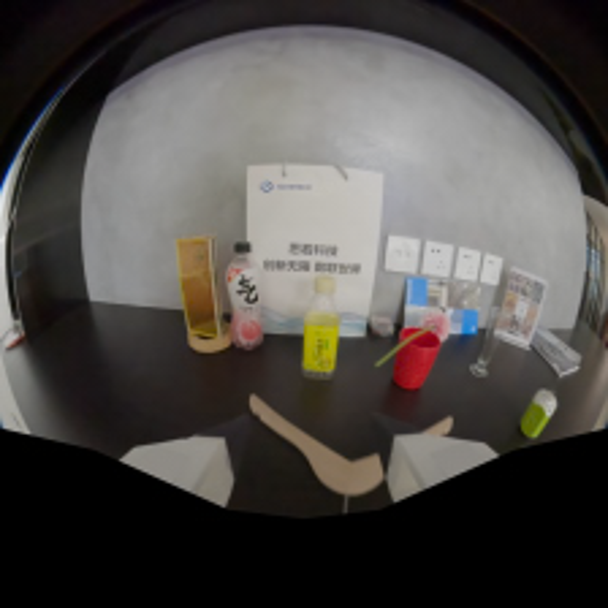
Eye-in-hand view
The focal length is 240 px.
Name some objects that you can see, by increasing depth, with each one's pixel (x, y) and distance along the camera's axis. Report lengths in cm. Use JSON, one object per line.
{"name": "wooden spatula", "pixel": [359, 476], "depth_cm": 21.2}
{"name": "red plastic cup", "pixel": [413, 362], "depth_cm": 33.6}
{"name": "yellow drink bottle", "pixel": [321, 321], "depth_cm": 34.7}
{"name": "clear glass vase", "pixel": [489, 343], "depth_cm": 35.4}
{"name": "pink flower", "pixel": [435, 321], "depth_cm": 37.5}
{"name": "pink drink bottle", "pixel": [242, 275], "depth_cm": 39.7}
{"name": "white paper bag", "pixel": [302, 221], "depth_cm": 41.3}
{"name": "white wall socket", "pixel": [492, 264], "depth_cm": 50.3}
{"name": "white wall socket", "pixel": [468, 261], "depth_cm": 51.0}
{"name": "white wall socket", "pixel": [438, 256], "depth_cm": 51.2}
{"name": "white wall socket", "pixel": [403, 253], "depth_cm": 51.6}
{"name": "blue and white box", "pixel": [460, 299], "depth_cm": 54.0}

